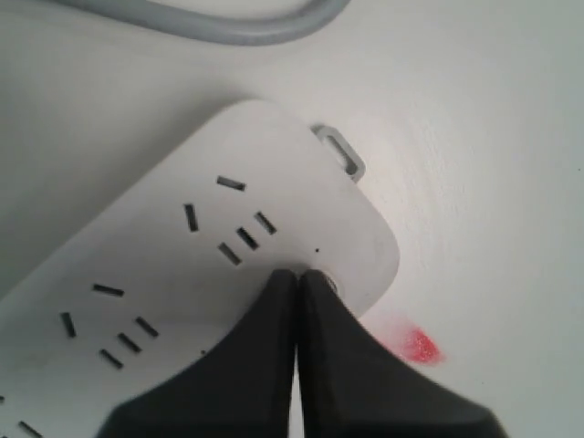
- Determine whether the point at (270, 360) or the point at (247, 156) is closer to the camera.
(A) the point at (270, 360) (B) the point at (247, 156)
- (A) the point at (270, 360)
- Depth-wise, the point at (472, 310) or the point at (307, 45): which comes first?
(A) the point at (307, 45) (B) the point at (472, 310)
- (A) the point at (307, 45)
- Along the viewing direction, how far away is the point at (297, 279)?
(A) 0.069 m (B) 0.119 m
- (B) 0.119 m
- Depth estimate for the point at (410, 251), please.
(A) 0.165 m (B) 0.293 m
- (A) 0.165 m
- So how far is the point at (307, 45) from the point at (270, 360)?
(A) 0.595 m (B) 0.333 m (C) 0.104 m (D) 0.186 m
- (C) 0.104 m
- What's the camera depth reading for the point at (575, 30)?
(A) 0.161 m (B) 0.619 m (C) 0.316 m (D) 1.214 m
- (A) 0.161 m
